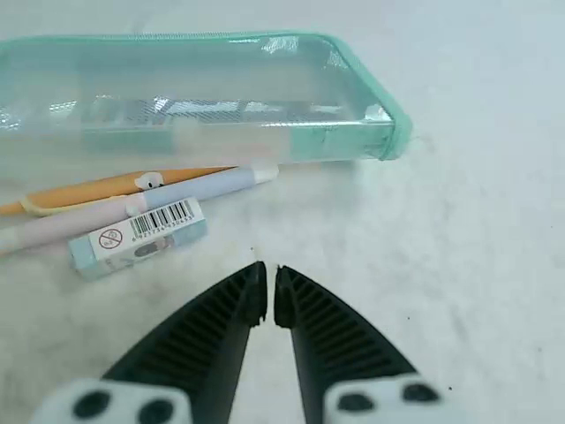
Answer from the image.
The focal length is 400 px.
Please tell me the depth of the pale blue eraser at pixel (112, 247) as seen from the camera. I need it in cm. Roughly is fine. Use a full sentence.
The estimated depth of the pale blue eraser at pixel (112, 247) from the camera is 19cm.
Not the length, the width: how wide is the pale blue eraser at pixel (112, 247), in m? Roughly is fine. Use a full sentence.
A grasp on the pale blue eraser at pixel (112, 247) requires a jaw opening of about 0.02m.
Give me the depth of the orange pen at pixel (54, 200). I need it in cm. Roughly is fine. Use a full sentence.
The distance between the lens and the orange pen at pixel (54, 200) is 20cm.
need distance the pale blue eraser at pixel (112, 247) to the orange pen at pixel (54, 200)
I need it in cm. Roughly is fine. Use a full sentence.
The segment joining the pale blue eraser at pixel (112, 247) and the orange pen at pixel (54, 200) has a length of 4cm.
